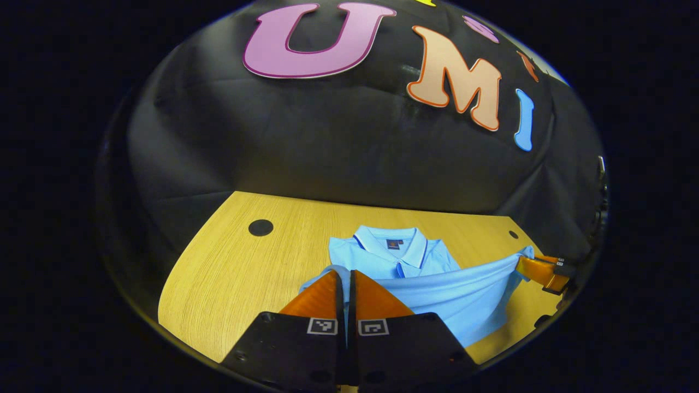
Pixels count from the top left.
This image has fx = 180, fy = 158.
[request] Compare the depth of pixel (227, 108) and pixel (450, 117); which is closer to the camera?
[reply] Pixel (227, 108)
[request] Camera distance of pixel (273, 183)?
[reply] 395 millimetres
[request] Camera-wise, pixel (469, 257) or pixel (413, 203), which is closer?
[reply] Pixel (469, 257)
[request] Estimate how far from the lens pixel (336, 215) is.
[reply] 395 millimetres
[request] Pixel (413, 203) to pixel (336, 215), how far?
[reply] 213 millimetres
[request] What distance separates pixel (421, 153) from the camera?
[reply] 377 millimetres
